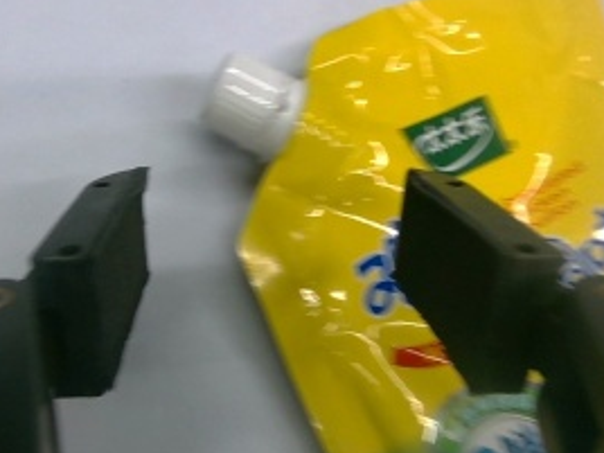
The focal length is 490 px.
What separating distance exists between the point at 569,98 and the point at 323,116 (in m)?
0.085

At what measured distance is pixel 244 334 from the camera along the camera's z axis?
12.6 cm

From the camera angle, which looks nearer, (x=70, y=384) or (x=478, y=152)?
(x=70, y=384)

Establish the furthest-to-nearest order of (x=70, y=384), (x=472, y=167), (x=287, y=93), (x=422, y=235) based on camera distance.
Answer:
(x=472, y=167), (x=287, y=93), (x=422, y=235), (x=70, y=384)

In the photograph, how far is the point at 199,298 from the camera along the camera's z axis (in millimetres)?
124

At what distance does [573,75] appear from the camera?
0.558 feet

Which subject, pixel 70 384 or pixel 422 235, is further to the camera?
pixel 422 235

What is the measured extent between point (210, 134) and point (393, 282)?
0.211 ft

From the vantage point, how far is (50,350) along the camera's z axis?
0.069 metres

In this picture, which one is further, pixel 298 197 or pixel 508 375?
pixel 298 197

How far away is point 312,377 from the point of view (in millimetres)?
120

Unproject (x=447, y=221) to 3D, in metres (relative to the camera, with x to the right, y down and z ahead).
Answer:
(0.026, -0.001, 0.091)

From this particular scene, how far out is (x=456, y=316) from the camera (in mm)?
89

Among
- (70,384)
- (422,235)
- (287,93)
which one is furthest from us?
(287,93)

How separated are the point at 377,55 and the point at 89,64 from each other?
0.084 meters

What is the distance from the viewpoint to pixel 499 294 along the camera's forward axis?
3.15 inches

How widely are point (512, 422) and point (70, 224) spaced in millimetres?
100

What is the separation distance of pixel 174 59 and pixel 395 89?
0.066m

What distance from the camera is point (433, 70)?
155mm

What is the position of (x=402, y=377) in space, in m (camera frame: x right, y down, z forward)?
(0.024, 0.036, 0.121)

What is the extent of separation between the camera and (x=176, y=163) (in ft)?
0.434

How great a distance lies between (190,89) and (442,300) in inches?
3.60

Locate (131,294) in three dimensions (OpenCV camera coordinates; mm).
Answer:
(-32, 13, 89)
